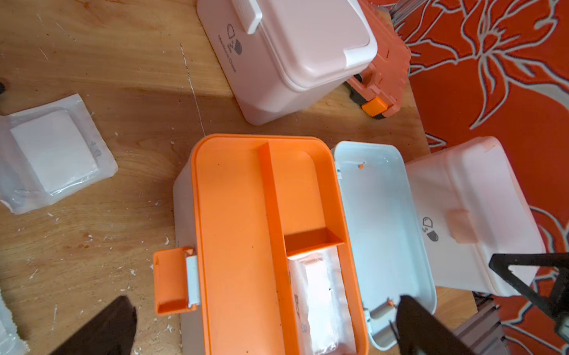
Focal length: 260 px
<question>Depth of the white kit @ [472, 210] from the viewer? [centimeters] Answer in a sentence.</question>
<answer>The z-distance from the camera to the white kit @ [472, 210] is 40.4 centimeters.</answer>
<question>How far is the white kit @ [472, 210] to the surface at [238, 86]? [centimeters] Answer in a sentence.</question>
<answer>Between the white kit @ [472, 210] and the surface at [238, 86], the distance is 38.2 centimeters.</answer>
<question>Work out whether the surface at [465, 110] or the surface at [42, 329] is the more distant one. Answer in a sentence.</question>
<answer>Between the surface at [465, 110] and the surface at [42, 329], the object deeper in the scene is the surface at [465, 110].</answer>
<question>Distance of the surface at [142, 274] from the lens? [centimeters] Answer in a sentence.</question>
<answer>In camera coordinates, the surface at [142, 274] has a depth of 28.2 centimeters.</answer>
